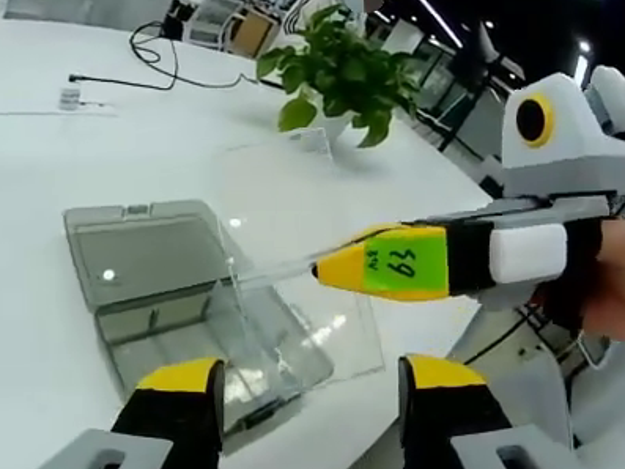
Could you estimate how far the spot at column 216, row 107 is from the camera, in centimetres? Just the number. 66.6
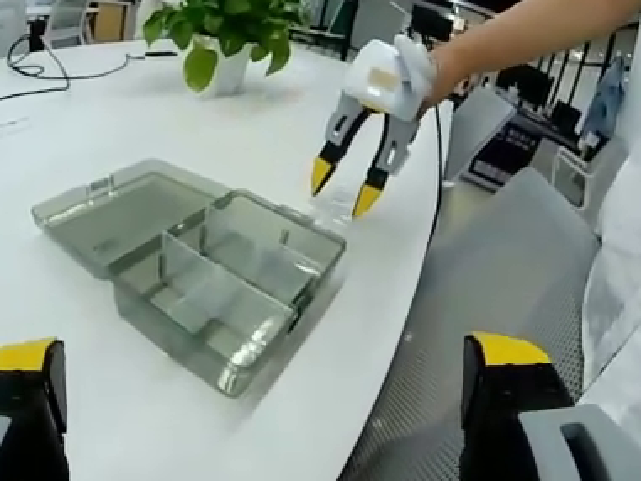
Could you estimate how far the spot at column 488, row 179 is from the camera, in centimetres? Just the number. 281.3
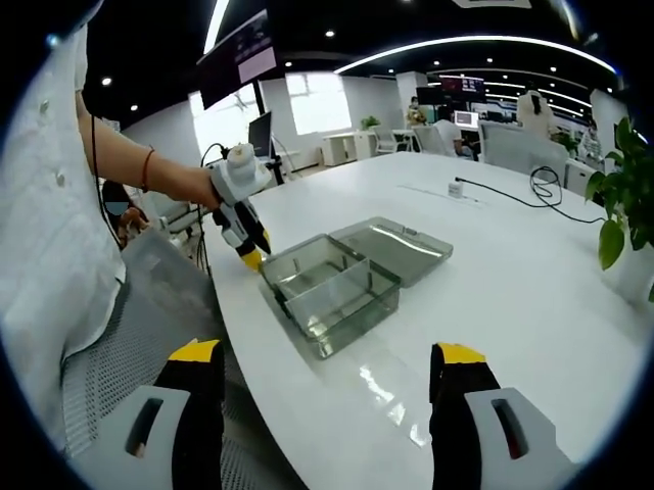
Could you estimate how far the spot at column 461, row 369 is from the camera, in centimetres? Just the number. 9.8
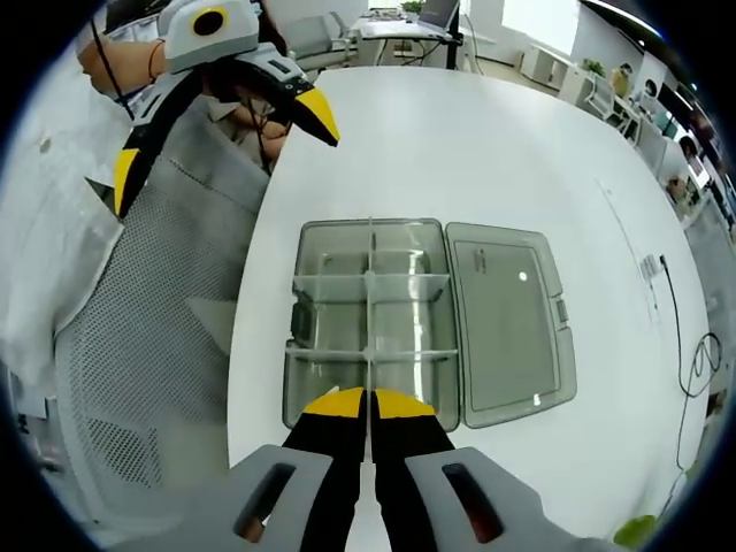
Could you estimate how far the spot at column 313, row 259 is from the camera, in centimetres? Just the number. 21.6
